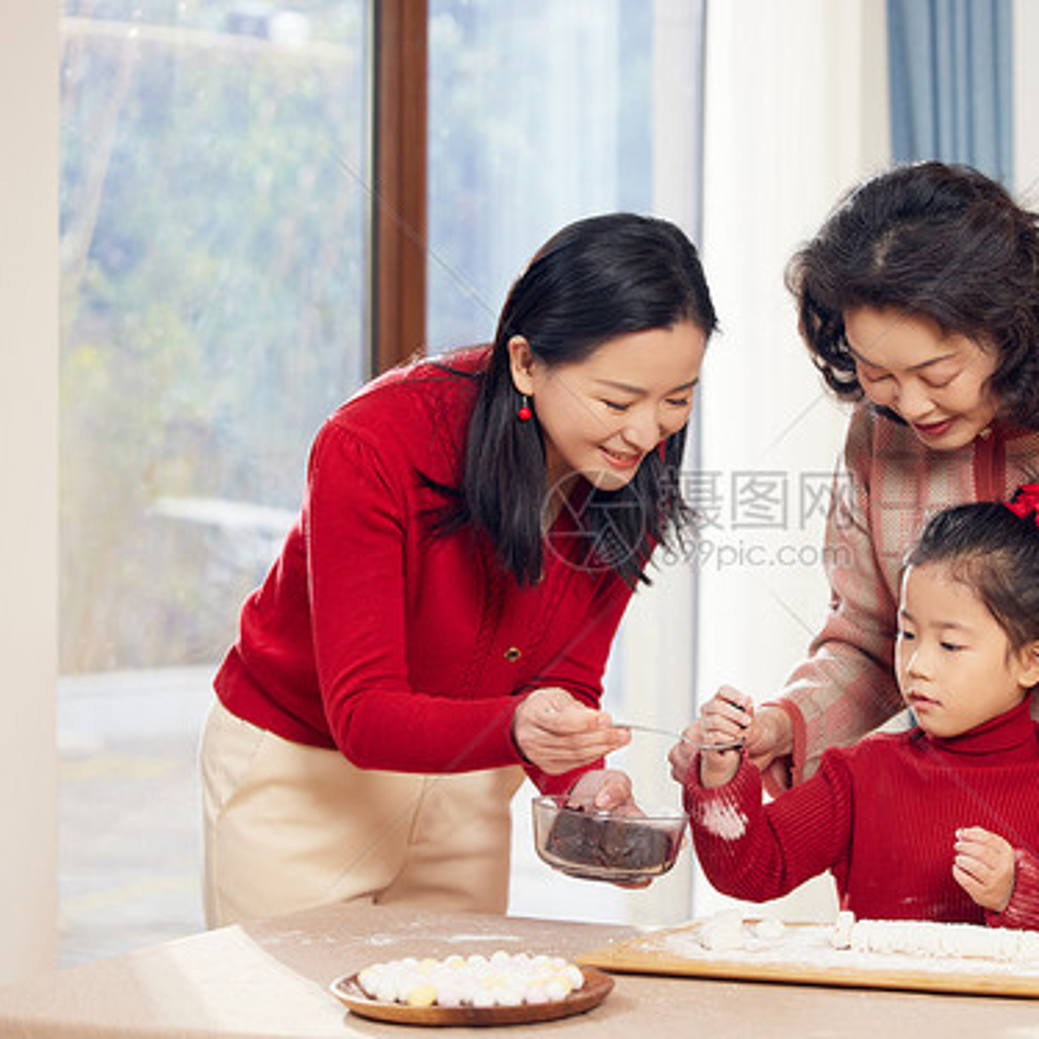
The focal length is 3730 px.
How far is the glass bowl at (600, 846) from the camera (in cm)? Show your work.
Edges: (532, 834), (680, 854)
Physical span ≈ 11.7 cm
Span in the image = sqrt((680 - 532)^2 + (854 - 834)^2) = 149 px
Depth = focal length * physical span / span in the image = 3730 * 11.7 / 149 = 292.9 cm
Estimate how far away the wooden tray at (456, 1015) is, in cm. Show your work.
Edges: (333, 996), (612, 990)
Physical span ≈ 20.1 cm
Span in the image = sqrt((612 - 333)^2 + (996 - 990)^2) = 279 px
Depth = focal length * physical span / span in the image = 3730 * 20.1 / 279 = 268.7 cm
